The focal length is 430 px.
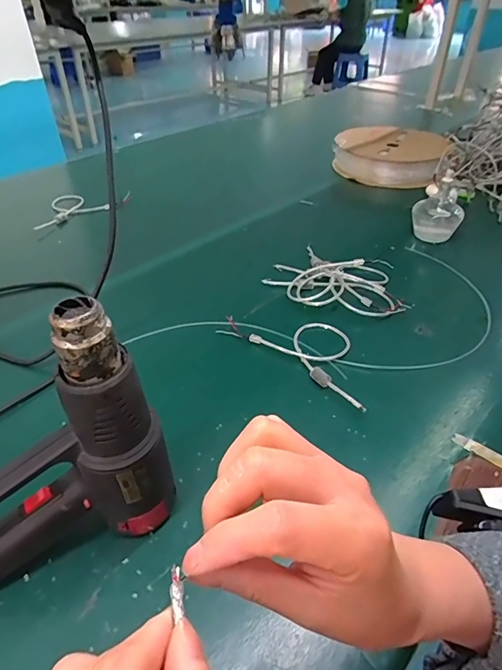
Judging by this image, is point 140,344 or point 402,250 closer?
point 140,344

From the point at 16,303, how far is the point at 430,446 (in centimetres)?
61.6

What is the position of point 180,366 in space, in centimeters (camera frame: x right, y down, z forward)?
(-10.7, 4.7, 64.6)

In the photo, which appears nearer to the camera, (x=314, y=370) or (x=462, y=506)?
(x=462, y=506)

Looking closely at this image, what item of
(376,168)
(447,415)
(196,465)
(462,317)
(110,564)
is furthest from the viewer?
(376,168)

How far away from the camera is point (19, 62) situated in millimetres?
1489

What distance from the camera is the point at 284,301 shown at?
0.646 m

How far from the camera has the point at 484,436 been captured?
463mm

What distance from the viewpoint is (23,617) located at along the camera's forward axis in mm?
337

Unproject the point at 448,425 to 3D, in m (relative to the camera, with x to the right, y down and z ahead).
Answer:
(0.220, 0.100, 0.475)

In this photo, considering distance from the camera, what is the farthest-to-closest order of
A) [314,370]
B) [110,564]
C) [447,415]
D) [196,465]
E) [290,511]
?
[314,370] → [447,415] → [196,465] → [110,564] → [290,511]

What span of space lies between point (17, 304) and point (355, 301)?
0.524 m

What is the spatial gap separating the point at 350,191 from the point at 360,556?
1057 millimetres

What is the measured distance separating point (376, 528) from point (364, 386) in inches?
14.30

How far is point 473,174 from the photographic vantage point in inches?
41.03

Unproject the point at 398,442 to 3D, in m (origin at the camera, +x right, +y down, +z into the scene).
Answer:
(0.158, 0.115, 0.458)

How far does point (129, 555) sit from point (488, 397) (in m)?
0.427

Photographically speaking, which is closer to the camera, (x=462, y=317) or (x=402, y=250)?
(x=462, y=317)

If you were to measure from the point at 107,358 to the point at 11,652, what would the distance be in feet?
0.786

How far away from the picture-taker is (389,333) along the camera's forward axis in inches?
23.46

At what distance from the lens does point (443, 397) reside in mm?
505

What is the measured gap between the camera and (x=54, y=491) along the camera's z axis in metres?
0.345

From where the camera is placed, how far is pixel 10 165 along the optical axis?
1652 mm
